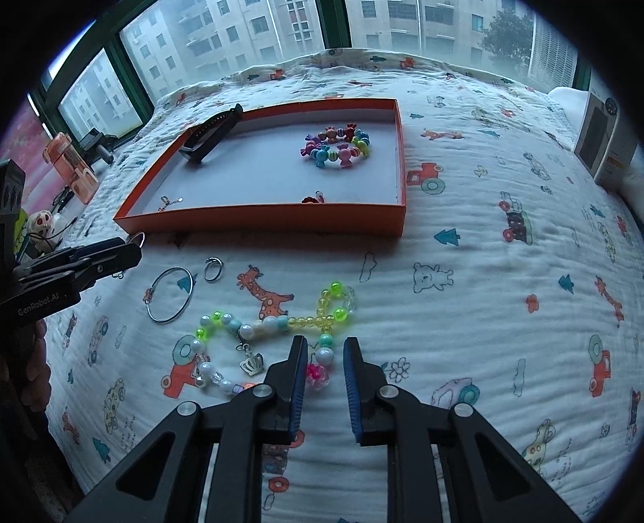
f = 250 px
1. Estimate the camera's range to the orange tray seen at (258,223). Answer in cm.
Around 17.1 centimeters.
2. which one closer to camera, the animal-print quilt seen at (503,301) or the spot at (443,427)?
The spot at (443,427).
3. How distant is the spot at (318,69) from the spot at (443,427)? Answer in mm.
Around 552 millimeters.
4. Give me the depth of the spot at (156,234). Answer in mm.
Around 210 millimeters.
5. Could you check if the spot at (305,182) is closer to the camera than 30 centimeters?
Yes.
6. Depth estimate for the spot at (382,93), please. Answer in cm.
Around 29.0 centimeters.
